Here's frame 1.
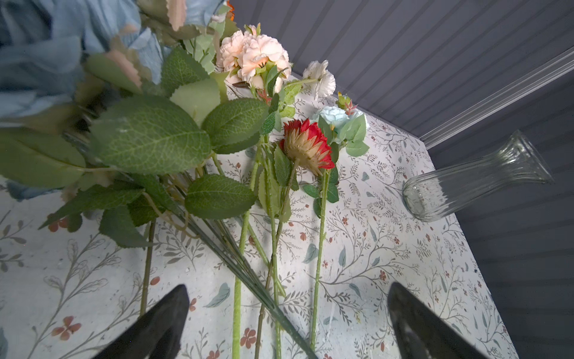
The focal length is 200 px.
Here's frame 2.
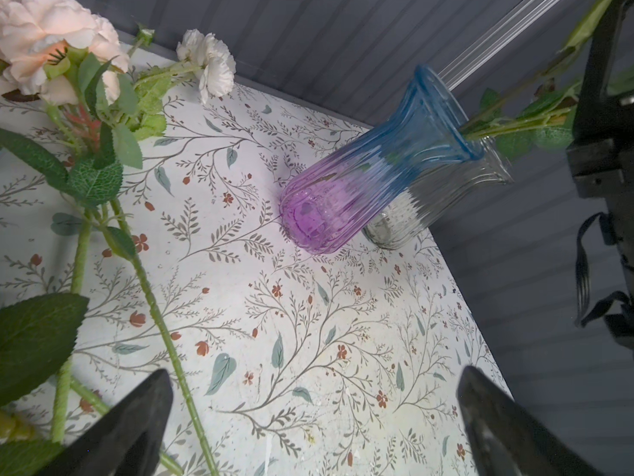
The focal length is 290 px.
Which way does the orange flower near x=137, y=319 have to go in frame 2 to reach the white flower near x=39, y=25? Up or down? up
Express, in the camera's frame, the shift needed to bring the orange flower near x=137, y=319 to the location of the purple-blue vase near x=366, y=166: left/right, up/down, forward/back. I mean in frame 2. 19.0 centimeters to the right, 12.1 centimeters up, 6.6 centimeters forward
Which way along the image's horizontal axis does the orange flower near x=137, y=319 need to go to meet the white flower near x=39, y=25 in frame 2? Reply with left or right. left
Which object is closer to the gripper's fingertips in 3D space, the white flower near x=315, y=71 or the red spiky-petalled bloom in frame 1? the red spiky-petalled bloom
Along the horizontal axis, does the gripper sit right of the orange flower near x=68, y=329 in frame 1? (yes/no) yes
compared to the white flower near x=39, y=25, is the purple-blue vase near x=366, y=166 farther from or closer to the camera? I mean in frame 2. farther
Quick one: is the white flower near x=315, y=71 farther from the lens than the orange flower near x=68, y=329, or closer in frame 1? farther
